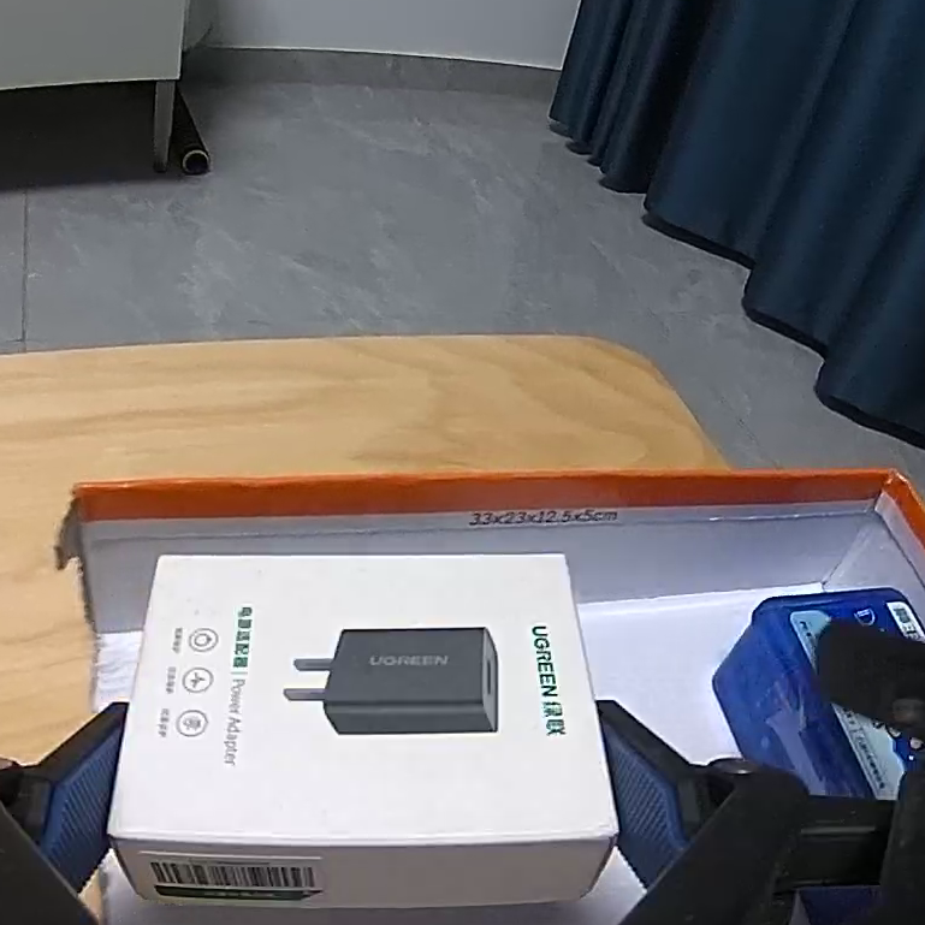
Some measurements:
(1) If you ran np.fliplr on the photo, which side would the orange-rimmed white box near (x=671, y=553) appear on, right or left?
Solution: left
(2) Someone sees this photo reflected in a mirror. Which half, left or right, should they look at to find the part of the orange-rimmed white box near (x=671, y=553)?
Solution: left
